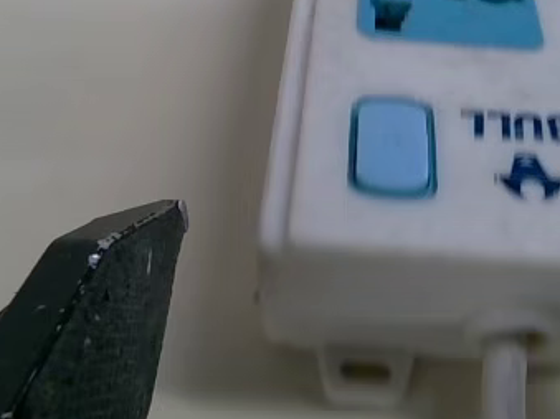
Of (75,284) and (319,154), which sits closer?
(75,284)

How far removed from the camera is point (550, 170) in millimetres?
90

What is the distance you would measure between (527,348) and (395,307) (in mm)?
22

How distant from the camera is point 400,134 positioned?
0.095m

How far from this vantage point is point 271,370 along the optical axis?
108mm

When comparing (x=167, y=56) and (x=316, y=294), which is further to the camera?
(x=167, y=56)

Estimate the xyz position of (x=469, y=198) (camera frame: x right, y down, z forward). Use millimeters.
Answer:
(26, -1, 89)

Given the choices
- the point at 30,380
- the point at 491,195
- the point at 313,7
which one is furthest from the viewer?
the point at 313,7

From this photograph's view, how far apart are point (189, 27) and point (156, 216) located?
3.15 inches

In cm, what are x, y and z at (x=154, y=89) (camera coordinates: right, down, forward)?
(-2.7, -2.6, 14.6)

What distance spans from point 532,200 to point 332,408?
0.046m

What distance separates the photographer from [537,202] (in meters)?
0.088

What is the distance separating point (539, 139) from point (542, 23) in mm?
29

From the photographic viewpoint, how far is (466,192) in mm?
89

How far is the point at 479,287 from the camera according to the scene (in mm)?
88

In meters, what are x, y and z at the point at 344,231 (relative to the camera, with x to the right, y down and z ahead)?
(0.009, 0.003, 0.087)

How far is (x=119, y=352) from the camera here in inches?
3.08

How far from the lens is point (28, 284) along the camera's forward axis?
0.073 m

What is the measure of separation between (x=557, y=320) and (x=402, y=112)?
38mm

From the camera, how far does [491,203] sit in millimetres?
88

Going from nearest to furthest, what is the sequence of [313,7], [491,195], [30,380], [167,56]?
[30,380] → [491,195] → [313,7] → [167,56]

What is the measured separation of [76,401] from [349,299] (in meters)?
0.039

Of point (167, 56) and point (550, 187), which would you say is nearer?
point (550, 187)
